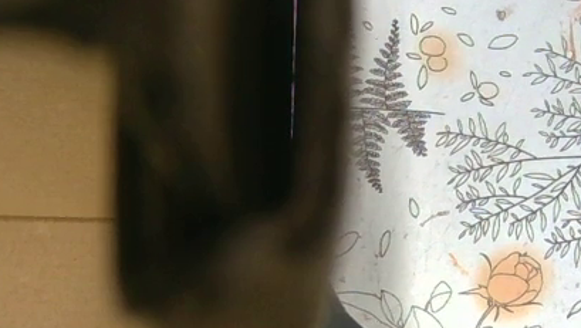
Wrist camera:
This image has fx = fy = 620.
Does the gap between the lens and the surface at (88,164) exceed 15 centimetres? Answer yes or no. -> Yes.
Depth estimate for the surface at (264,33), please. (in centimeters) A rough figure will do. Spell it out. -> Twenty-one centimetres.
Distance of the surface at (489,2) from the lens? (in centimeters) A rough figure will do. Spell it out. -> Twenty-two centimetres.
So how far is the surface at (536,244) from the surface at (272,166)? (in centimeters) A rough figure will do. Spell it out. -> Nine centimetres.
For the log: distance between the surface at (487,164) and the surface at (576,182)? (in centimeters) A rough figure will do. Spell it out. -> Three centimetres.
